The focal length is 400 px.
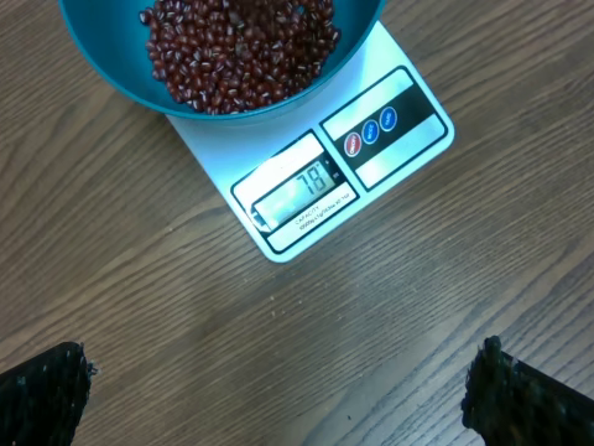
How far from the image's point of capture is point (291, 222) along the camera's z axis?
26.8cm

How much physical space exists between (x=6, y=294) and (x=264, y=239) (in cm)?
19.9

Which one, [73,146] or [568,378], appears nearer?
[568,378]

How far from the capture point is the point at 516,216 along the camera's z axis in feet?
0.915

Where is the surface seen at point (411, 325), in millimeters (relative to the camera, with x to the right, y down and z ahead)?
(78, 70, 277)

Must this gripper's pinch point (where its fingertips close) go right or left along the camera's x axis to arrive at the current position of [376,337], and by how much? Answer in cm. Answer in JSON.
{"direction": "right", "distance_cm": 5.8}

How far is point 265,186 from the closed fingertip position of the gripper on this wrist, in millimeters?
182

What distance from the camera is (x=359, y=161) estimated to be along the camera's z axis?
10.54 inches

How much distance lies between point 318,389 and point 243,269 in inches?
3.85

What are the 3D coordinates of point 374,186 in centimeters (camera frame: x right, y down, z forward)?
(5.1, -2.4, 26.9)

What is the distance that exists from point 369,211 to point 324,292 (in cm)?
6.5

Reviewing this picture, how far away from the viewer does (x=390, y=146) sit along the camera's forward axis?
0.880 ft

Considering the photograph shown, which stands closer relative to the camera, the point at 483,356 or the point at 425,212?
the point at 483,356

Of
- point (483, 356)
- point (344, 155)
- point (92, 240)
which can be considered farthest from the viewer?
point (92, 240)

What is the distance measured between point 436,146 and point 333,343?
15.0 centimetres

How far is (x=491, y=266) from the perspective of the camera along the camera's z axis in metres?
0.278

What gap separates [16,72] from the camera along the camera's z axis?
11.80 inches

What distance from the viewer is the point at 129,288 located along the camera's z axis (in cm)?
28.6

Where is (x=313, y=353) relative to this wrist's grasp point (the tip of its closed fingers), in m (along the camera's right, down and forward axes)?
(0.015, 0.056, 0.183)

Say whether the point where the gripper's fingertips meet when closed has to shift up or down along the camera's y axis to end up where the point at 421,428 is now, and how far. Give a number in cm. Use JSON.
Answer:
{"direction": "down", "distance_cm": 10.5}

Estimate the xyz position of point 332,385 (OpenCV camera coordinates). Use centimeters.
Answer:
(2.4, 11.2, 27.7)

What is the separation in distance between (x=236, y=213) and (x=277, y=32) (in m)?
0.115

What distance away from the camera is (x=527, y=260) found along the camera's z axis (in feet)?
0.909

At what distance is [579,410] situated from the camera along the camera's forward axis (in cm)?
6.5

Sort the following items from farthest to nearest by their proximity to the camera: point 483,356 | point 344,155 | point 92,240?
1. point 92,240
2. point 344,155
3. point 483,356

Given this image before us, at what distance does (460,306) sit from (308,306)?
10.4 centimetres
